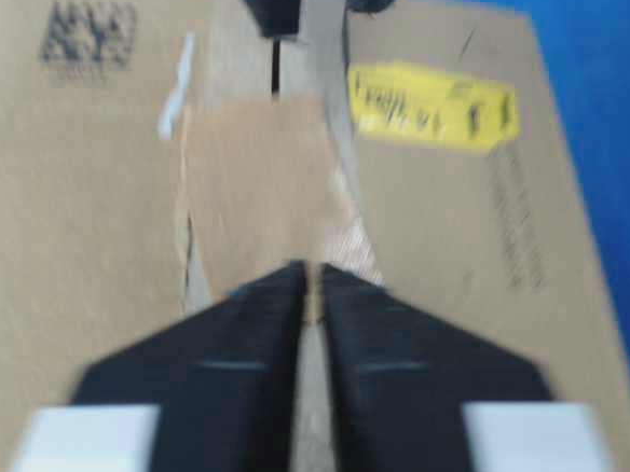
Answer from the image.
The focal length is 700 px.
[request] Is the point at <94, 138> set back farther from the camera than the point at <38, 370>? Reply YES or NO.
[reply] YES.
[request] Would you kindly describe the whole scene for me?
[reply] Brown cardboard fills most of the view, with a tan patch over the central seam, a yellow label with dark writing near the top, and some dark printing. Two dark gripper fingers reach in from the bottom, with pale areas at the lower corners. A bright blue area is visible along the right edge, and the image is rather blurry.
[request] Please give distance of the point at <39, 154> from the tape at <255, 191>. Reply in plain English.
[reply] approx 0.068 m
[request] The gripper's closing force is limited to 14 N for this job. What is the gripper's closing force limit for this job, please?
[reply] 14 N
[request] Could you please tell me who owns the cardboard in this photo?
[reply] The photo can't show that.
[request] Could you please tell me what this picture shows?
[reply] It shows a close, blurry view of brown cardboard with a seam down the middle, a yellow label, and dark gripper fingers in front.
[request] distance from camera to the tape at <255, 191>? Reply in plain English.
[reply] Approximately 0.214 m.
